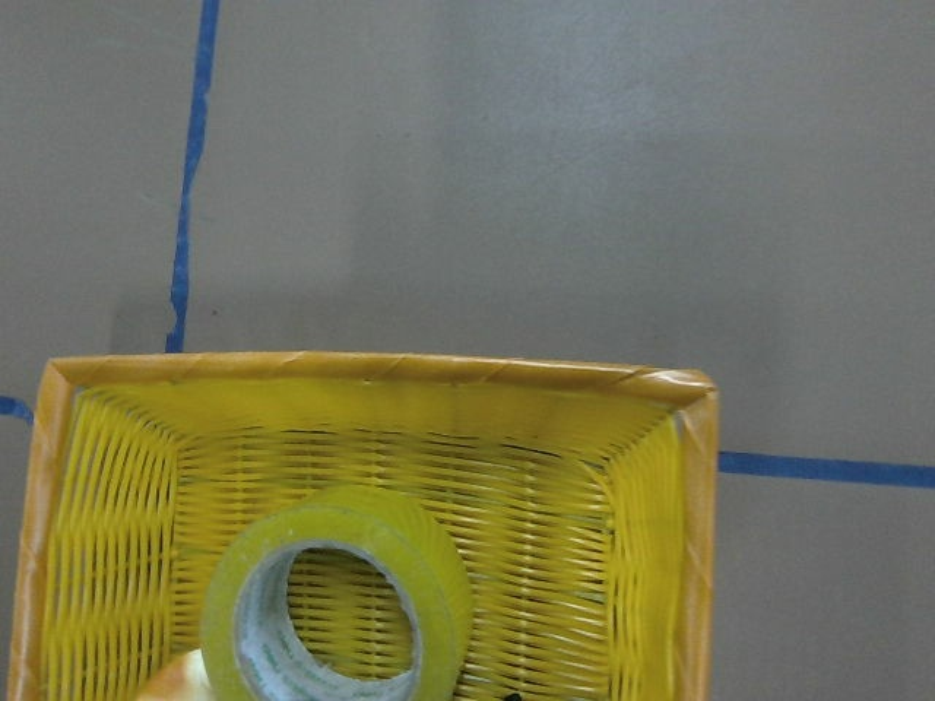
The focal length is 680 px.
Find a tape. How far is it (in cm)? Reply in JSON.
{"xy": [254, 653], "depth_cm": 29.9}
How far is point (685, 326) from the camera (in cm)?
33.2
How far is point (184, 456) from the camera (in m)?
0.343
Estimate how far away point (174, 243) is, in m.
0.366
